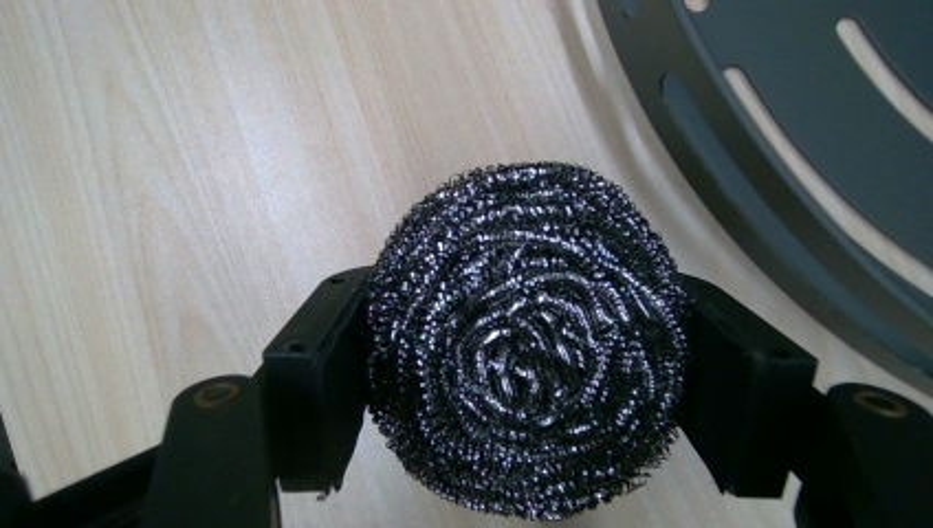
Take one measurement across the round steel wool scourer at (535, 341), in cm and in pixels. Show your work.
True span: about 4.5 cm
Opposite edges: (375, 341), (685, 341)
Span in the image = 685 - 375 = 310 px
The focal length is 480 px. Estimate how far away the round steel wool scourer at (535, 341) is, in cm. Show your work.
Distance from the camera = focal length * true span / span in the image = 480 * 4.5 / 310 = 7.0 cm
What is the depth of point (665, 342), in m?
0.07
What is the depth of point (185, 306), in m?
0.16
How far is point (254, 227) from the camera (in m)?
0.16
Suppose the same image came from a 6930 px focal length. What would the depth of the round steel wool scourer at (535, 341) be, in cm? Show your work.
Distance from the camera = focal length * true span / span in the image = 6930 * 4.5 / 310 = 100.6 cm
